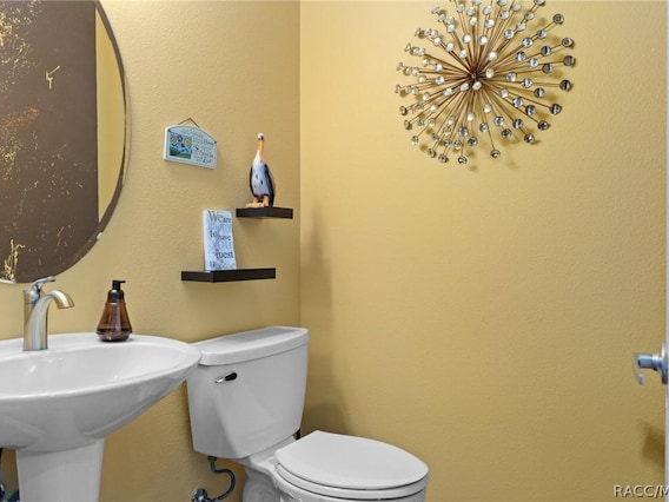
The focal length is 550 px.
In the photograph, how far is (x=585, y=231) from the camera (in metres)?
1.68

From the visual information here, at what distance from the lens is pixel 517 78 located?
1.74 metres

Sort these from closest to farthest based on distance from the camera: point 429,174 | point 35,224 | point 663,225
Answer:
1. point 35,224
2. point 663,225
3. point 429,174

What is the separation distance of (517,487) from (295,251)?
1.14 metres

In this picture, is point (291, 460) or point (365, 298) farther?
point (365, 298)

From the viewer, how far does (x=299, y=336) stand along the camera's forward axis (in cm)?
184

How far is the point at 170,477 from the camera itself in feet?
5.49

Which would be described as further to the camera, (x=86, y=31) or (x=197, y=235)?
(x=197, y=235)

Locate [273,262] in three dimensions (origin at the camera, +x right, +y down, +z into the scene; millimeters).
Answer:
(-230, 42, 2096)

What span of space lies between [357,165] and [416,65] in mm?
410

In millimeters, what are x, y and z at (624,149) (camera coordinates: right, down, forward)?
(853, -299, 1633)

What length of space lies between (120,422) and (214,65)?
1.21 m

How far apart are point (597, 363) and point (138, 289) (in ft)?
4.50

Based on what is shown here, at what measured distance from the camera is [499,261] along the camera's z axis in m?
1.81

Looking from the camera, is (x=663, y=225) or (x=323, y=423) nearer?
(x=663, y=225)

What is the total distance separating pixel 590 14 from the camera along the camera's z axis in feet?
5.47

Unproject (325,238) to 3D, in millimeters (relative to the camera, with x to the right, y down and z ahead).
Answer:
(-35, -49, 2166)

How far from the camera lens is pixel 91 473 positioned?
117 centimetres

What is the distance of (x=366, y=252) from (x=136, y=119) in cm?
92

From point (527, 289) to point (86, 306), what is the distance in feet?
4.27

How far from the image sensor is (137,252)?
1578 mm

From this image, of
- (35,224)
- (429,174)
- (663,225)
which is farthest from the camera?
(429,174)

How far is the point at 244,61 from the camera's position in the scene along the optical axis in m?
1.95
